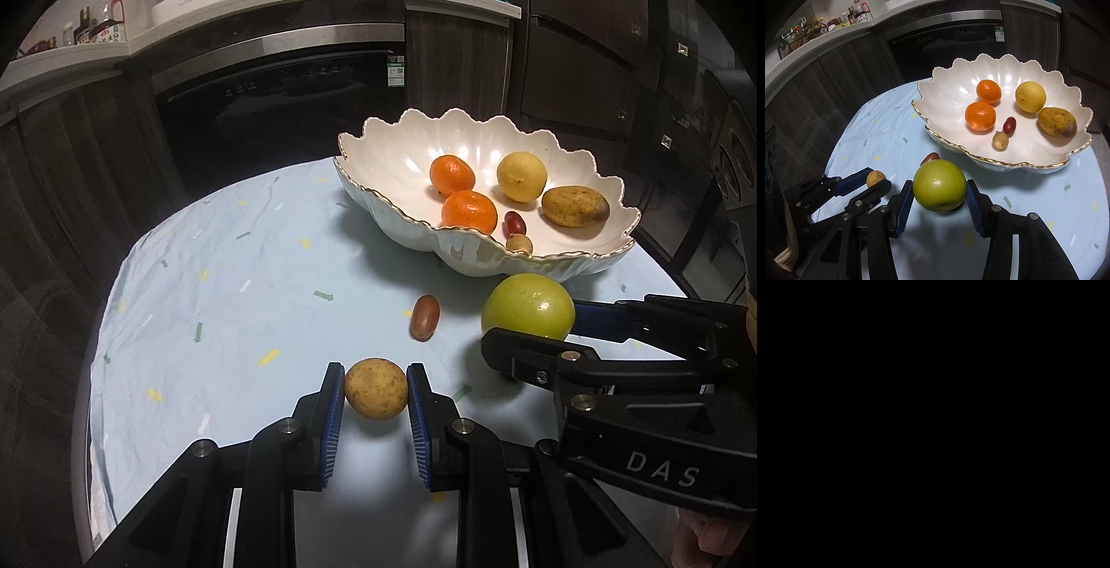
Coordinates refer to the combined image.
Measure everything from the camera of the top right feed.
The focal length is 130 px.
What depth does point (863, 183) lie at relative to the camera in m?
0.14

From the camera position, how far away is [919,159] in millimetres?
199

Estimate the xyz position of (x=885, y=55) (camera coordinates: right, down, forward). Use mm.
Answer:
(-301, -517, 563)

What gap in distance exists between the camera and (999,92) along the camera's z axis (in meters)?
0.20

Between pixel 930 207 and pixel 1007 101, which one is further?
pixel 1007 101

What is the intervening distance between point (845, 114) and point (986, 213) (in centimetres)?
53.0

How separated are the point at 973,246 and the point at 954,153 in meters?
0.13

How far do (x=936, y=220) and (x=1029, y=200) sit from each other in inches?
4.49

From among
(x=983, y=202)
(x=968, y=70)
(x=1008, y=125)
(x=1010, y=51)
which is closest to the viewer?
(x=983, y=202)

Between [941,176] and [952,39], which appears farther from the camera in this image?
[952,39]

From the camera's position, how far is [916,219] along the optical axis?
145 mm

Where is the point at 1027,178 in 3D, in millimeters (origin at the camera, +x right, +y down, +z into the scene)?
(111, 39, 137)

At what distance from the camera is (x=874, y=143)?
0.25 meters

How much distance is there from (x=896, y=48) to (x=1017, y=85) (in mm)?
641

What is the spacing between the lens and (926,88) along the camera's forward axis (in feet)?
0.69

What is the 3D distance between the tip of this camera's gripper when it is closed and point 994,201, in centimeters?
6.8

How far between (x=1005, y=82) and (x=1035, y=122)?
0.417ft

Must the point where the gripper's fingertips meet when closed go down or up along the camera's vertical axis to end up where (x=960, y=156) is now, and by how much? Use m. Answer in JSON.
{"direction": "up", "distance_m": 0.025}

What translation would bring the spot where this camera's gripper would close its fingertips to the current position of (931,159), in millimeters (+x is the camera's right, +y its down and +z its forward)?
(-12, -21, 49)

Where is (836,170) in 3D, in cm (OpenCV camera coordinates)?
(-23.0, 5.0, 22.8)

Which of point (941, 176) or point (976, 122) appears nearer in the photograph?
point (941, 176)

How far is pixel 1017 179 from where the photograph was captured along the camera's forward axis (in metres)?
0.14

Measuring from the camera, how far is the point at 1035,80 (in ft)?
0.66

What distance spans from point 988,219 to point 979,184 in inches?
3.43

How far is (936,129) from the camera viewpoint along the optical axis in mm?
152

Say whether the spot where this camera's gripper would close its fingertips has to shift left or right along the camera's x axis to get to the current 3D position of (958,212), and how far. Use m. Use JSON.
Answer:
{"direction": "right", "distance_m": 0.021}

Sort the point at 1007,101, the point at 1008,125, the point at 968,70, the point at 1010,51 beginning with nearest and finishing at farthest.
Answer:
1. the point at 1008,125
2. the point at 1007,101
3. the point at 968,70
4. the point at 1010,51
